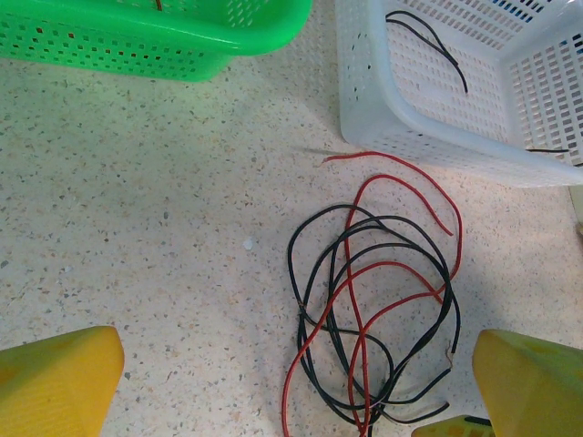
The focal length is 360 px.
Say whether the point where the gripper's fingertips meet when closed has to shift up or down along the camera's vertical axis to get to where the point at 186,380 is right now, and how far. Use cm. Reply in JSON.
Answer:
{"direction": "down", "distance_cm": 7.1}

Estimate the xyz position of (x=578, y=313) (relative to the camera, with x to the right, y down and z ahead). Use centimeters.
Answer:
(36.2, 12.1, 44.2)

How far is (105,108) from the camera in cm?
24.9

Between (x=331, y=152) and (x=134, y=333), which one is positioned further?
(x=331, y=152)

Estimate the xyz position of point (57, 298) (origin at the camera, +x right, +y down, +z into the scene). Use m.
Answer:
(-0.139, 0.048, 0.209)

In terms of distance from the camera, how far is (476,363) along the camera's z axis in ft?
0.302

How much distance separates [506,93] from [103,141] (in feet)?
1.629

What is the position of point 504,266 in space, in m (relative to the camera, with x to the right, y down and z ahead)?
(0.242, 0.055, 0.401)

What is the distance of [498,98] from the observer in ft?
1.549

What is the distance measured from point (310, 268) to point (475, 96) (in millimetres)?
333

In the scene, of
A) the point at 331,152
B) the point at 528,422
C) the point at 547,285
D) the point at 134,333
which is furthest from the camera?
the point at 547,285

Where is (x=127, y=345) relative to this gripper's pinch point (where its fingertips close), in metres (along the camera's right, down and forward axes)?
(-0.104, 0.045, 0.126)

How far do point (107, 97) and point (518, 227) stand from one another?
18.08 inches

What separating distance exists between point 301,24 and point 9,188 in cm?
20.7

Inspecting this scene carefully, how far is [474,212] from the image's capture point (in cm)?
40.0

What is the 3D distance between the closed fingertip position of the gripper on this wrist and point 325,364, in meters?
0.200

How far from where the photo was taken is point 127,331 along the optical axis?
22.1 centimetres

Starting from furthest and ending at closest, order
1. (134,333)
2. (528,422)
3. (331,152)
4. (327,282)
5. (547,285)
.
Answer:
(547,285) > (331,152) > (327,282) > (134,333) > (528,422)

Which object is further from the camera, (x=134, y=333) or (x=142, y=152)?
(x=142, y=152)

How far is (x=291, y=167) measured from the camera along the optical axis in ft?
1.003

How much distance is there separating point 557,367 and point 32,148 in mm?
276

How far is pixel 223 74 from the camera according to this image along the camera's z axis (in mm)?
299

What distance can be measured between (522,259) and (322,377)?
0.982ft

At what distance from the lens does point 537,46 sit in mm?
457

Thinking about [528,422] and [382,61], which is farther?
[382,61]

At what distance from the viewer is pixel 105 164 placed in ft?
0.787

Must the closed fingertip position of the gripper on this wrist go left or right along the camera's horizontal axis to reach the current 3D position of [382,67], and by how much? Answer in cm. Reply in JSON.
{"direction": "right", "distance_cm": 5.8}
